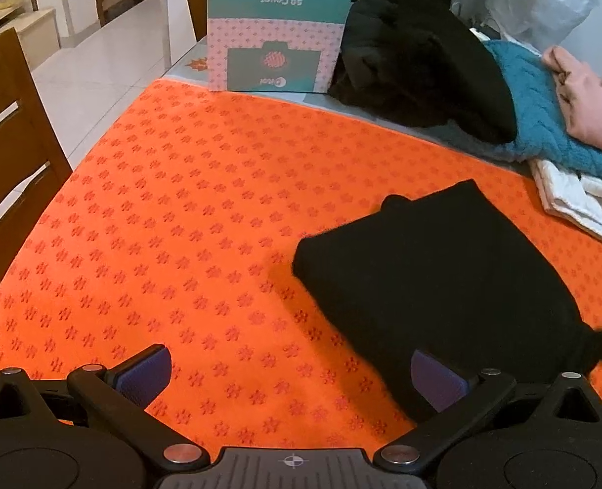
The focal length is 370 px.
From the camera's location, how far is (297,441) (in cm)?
22.7

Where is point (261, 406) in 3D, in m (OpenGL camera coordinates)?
(-0.027, -0.111, -0.238)

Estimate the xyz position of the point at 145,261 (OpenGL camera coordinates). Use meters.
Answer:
(-0.129, -0.013, -0.288)

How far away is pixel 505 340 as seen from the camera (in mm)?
253

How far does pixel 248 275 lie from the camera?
296mm

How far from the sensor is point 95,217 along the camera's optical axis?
0.304 metres

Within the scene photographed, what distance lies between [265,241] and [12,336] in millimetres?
236

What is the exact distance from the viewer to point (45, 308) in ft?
0.811

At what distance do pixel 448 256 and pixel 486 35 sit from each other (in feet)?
1.753

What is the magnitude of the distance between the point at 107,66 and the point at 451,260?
7.542 feet

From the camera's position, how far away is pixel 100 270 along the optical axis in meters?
0.276

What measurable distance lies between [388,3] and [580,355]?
51.0cm

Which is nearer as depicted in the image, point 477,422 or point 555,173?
point 477,422

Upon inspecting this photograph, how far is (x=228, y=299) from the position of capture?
0.281 m

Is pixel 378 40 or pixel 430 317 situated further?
pixel 378 40

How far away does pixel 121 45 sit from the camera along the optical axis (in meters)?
2.007

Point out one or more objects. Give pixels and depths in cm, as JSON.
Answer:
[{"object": "orange mat", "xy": [180, 221], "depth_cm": 31.5}, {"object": "folded black garment", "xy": [437, 270], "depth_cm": 27.1}]

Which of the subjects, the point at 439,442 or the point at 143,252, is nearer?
the point at 439,442
